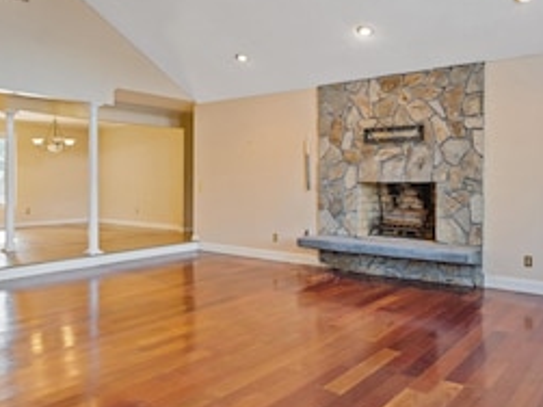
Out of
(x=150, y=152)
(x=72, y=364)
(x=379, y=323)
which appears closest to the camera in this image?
(x=72, y=364)

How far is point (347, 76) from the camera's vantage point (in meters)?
6.77

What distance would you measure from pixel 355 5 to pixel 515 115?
205 centimetres

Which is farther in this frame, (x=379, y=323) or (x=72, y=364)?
(x=379, y=323)

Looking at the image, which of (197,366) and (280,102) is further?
(280,102)

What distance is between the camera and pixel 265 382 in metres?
3.14

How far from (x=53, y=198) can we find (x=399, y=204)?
7572mm

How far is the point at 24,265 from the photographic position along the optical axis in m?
6.19

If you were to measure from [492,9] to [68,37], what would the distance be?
497 cm

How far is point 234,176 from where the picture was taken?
26.5ft

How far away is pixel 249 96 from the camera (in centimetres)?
786

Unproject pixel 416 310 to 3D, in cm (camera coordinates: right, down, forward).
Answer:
(128, 95, 489)

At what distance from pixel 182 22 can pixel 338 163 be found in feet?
8.81

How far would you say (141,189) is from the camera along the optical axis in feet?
36.2

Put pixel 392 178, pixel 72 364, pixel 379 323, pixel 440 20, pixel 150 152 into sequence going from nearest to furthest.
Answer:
pixel 72 364, pixel 379 323, pixel 440 20, pixel 392 178, pixel 150 152

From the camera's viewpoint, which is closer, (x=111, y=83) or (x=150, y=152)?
(x=111, y=83)

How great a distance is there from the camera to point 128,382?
121 inches

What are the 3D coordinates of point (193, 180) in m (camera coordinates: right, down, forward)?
(-1.40, -0.42, 9.10)

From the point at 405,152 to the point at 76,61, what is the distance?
173 inches

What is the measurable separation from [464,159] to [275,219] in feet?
8.99

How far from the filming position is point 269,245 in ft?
25.4

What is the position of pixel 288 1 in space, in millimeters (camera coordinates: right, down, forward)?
(157, -2152, 5526)

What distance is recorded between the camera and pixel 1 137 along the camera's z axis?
10.1 metres
